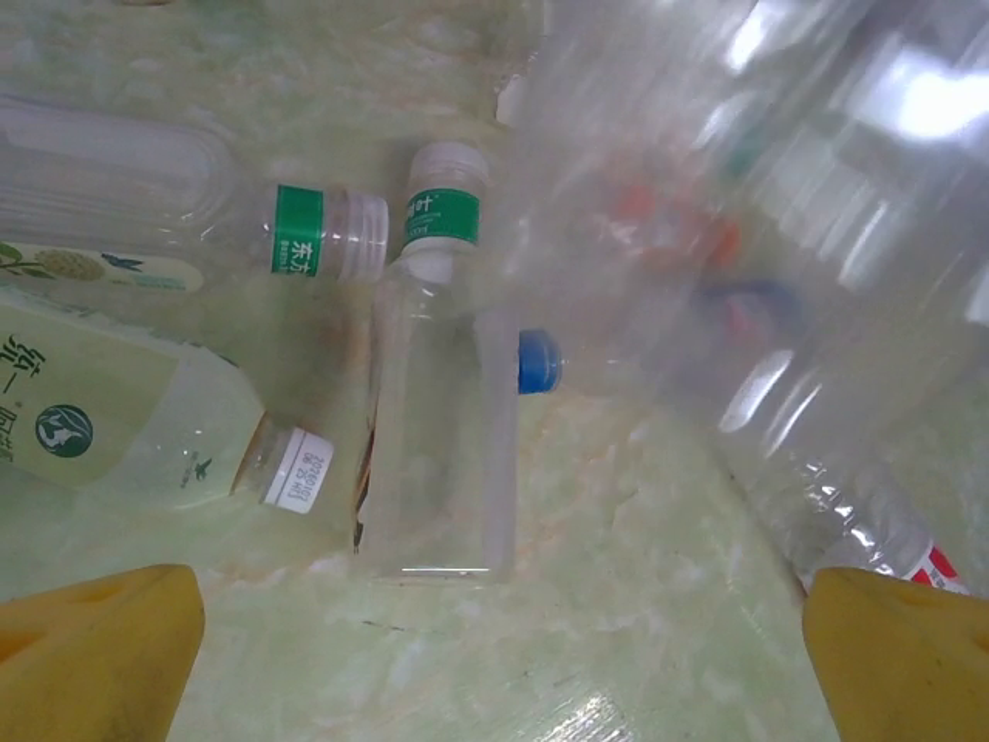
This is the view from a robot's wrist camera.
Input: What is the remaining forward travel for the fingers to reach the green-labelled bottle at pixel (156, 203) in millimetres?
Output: 157
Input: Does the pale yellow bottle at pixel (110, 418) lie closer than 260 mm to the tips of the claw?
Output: Yes.
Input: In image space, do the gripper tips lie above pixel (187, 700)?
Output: Yes.
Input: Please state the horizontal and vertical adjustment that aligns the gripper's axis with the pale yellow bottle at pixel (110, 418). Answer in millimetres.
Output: 125 left and 34 down
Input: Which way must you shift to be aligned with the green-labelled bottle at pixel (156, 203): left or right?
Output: left
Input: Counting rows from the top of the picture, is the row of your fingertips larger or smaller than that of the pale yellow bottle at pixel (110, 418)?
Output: Larger.
